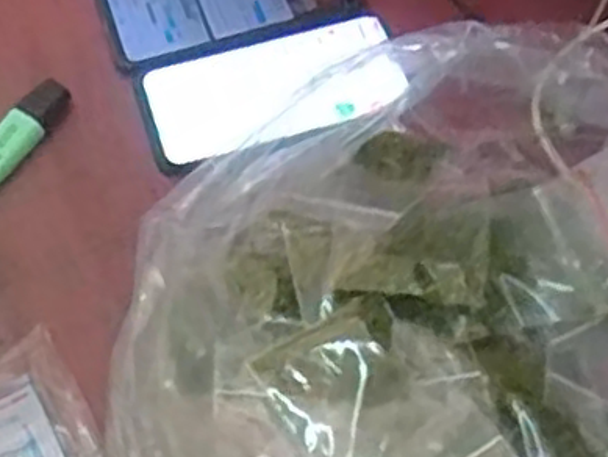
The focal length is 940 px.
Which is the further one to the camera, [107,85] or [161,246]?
[107,85]

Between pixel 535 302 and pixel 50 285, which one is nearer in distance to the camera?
pixel 535 302

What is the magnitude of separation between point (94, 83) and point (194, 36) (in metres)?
0.073

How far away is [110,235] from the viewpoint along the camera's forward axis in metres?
0.574

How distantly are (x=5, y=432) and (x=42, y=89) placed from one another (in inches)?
8.67

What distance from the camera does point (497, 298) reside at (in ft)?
1.455

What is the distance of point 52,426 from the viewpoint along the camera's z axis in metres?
0.499

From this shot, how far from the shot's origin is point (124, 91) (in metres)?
0.602

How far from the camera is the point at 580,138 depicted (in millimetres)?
465

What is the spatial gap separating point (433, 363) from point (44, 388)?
0.213m

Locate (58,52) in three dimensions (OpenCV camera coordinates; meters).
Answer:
(-0.162, -0.116, 0.604)

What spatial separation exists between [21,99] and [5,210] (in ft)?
0.247

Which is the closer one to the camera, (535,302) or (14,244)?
(535,302)

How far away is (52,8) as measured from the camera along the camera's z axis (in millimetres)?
618

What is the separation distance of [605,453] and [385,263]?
0.120 meters

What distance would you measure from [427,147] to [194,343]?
156mm

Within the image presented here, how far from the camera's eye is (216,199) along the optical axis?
0.476 metres

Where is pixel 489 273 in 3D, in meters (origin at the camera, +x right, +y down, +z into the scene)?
(0.081, 0.019, 0.443)

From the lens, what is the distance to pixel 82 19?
61.6 cm

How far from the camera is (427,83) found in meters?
0.470

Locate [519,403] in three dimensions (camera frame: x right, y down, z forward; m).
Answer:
(0.089, 0.073, 0.422)
